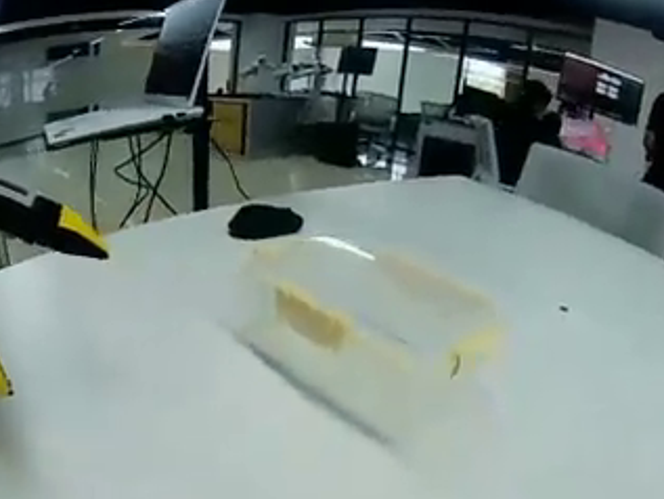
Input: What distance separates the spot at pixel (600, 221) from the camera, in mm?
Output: 966 mm
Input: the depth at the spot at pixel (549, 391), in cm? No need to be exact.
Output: 33 cm
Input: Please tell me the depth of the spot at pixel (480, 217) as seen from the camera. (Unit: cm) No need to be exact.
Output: 81 cm
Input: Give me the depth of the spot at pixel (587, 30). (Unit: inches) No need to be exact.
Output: 169 in
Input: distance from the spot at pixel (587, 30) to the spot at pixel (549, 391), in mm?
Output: 5717 mm
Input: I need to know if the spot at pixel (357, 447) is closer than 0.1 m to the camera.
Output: no
